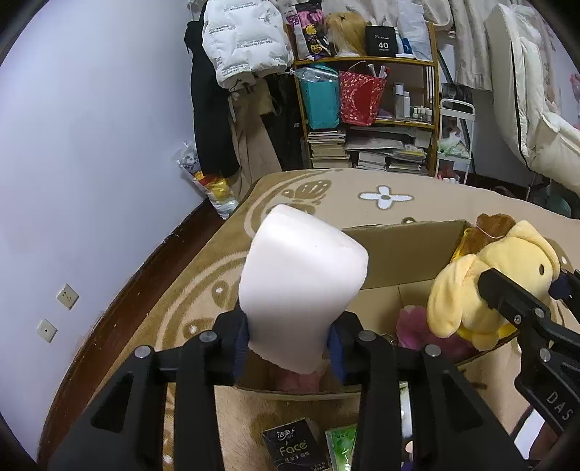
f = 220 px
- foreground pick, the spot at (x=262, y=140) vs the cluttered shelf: cluttered shelf
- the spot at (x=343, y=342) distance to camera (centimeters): 7.5
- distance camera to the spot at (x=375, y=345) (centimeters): 7.0
